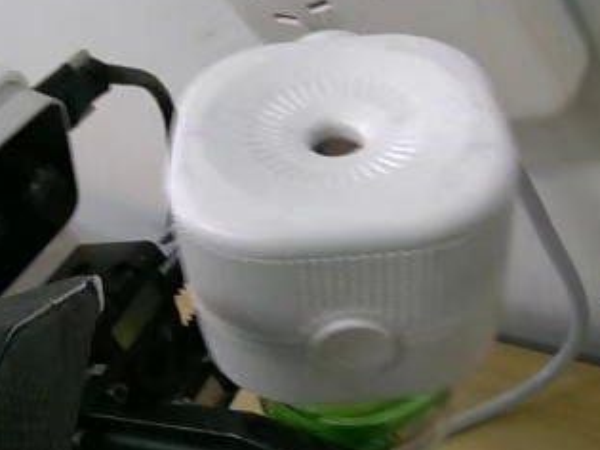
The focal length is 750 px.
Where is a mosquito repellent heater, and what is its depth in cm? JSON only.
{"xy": [341, 210], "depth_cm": 10.3}
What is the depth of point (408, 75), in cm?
12.3
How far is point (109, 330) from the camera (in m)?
0.181
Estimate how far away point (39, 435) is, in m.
0.081
